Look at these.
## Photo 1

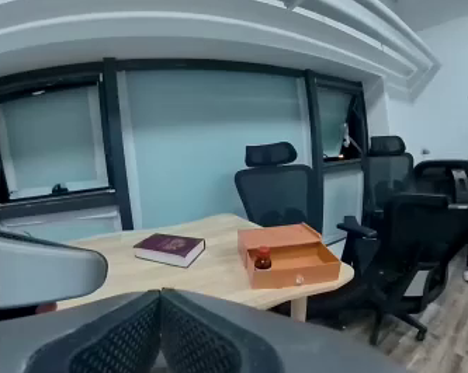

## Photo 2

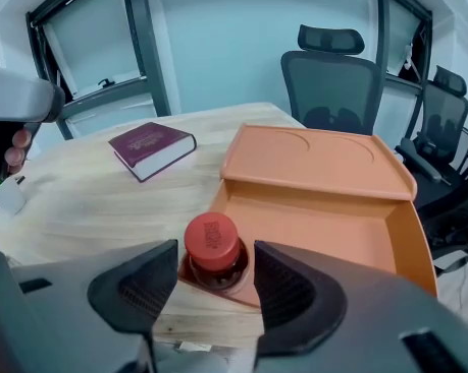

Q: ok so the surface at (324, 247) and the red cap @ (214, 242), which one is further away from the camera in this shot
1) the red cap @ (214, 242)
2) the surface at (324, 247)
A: 2
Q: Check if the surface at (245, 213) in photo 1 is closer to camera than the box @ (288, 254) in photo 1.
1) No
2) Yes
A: 1
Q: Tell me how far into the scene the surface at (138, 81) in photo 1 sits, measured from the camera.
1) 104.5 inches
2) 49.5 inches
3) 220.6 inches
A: 2
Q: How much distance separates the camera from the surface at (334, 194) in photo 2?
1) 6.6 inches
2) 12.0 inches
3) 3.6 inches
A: 1
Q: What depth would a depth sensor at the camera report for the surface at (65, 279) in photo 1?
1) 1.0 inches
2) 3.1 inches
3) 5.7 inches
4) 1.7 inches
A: 2
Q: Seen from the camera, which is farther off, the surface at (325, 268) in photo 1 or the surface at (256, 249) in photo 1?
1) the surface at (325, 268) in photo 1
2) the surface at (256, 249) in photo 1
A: 2
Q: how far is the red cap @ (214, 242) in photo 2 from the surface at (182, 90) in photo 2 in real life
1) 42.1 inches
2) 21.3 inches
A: 1
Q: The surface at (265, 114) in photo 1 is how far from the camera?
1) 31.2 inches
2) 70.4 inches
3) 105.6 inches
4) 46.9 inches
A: 2
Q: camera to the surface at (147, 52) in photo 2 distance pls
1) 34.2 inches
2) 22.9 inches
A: 2
